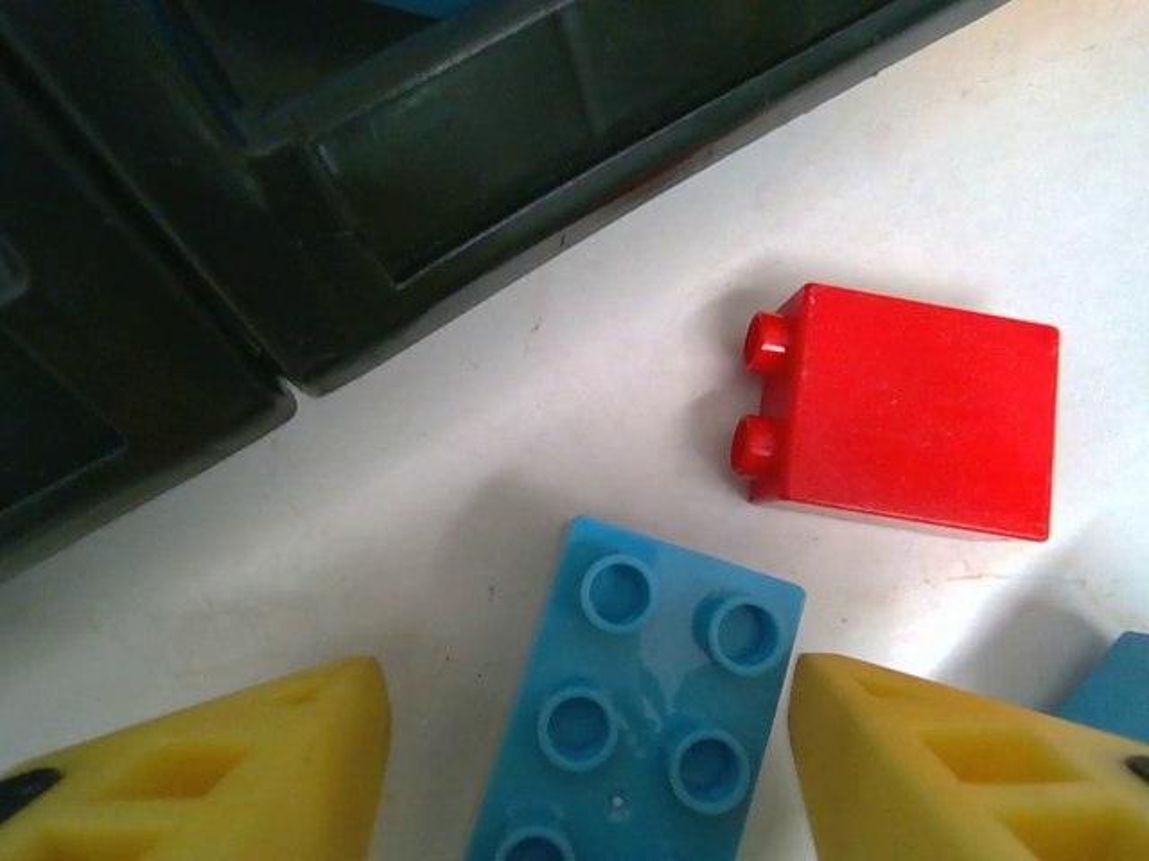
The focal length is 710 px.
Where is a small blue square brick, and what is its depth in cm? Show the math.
Location: (640, 725)
Edge pixels: (521, 686), (759, 762)
Size in pixels = sqrt((759 - 521)**2 + (762 - 686)**2) = 250 px
True size ~ 3.0 cm
Depth = focal length * true size / size in pixels = 710 * 3.0 / 250 = 8.5 cm
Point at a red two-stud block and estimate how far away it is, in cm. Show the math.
Location: (911, 411)
Edge pixels: (764, 389), (1054, 430)
Size in pixels = sqrt((1054 - 764)**2 + (430 - 389)**2) = 293 px
True size ~ 4.0 cm
Depth = focal length * true size / size in pixels = 710 * 4.0 / 293 = 9.7 cm
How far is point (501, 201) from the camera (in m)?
0.078
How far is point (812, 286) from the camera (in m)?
0.100
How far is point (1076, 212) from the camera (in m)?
0.121
